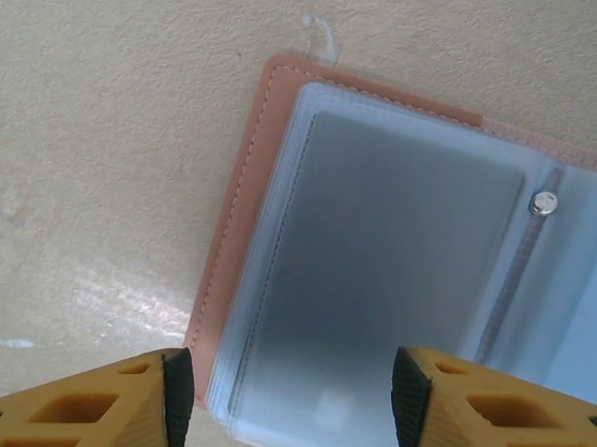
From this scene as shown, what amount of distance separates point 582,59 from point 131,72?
120 millimetres

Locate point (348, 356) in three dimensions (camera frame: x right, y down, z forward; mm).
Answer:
(14, 37, 117)

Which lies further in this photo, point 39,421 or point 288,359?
point 288,359

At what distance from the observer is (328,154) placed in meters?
0.112

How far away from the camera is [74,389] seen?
7.1 centimetres

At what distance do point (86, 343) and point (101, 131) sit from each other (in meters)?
0.066

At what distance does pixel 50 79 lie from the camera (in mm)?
119

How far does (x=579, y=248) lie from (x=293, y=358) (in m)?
0.081

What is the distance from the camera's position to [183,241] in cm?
12.4

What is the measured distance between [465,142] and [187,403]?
0.303 feet

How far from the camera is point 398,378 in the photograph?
9.2 cm

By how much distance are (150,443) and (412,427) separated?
0.049 meters

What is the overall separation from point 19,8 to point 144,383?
0.367 ft

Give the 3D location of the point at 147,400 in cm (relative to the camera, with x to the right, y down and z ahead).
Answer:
(-2.5, 2.9, 6.9)

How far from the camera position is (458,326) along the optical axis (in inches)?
4.57

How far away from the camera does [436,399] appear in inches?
2.76

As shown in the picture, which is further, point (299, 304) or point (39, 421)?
point (299, 304)

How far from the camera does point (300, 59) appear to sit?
0.370 feet

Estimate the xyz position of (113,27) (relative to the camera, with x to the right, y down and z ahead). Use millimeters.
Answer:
(-52, -55, 115)

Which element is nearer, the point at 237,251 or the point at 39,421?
the point at 39,421

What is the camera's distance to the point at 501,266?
0.113 meters
